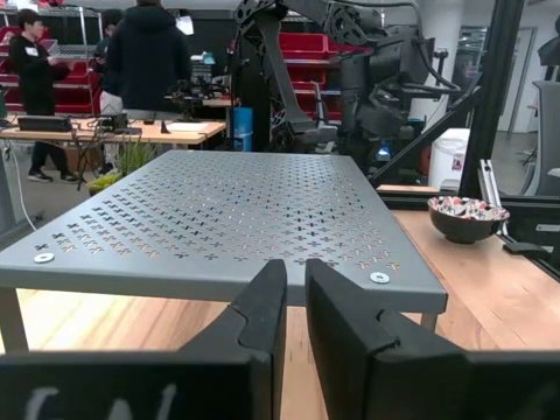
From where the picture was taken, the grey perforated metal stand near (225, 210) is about 0.27 m away.
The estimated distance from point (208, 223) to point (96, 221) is 0.07 m.
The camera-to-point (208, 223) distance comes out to 0.24 m.
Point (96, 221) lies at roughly 0.24 m from the camera.
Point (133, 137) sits 1.97 m from the camera.
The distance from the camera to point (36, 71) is 2.34 m.
